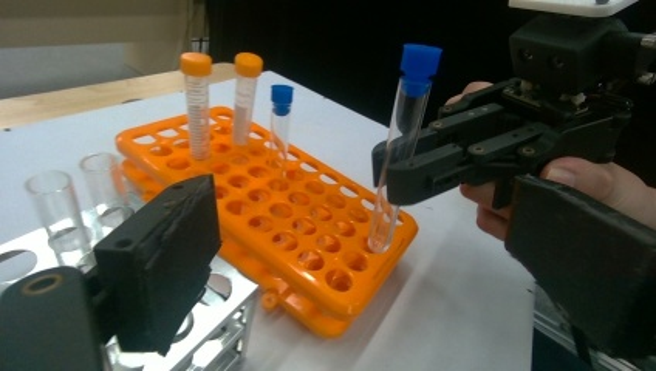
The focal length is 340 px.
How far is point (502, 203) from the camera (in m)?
0.182
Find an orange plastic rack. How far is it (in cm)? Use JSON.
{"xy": [294, 218], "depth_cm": 25.0}
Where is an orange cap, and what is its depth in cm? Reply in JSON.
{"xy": [249, 64], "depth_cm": 25.9}
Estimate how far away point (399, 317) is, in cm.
26.2
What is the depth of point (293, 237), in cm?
23.7
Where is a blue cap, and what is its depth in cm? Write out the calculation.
Pixel: (420, 61)
Opposite edges: (413, 94), (423, 46)
Apparent span = √((423 − 413)² + (94 − 46)²) = 49 px
Physical span ≈ 2.0 cm
Distance from the camera = focal length × physical span ÷ apparent span = 340 × 2.0 ÷ 49 = 13.9 cm
